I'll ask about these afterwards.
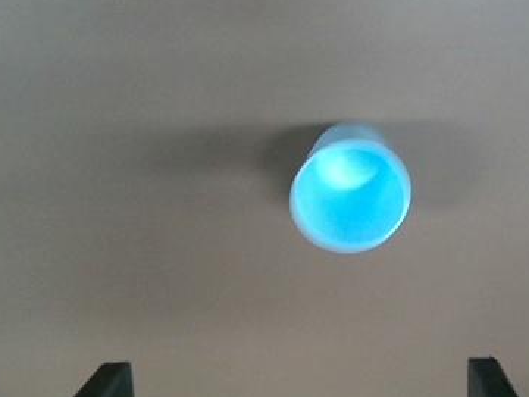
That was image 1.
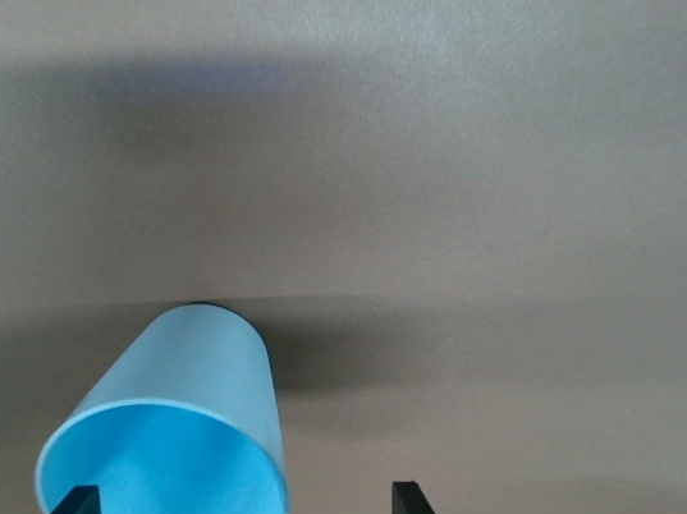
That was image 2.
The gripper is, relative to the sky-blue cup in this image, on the right.
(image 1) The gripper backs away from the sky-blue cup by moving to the left.
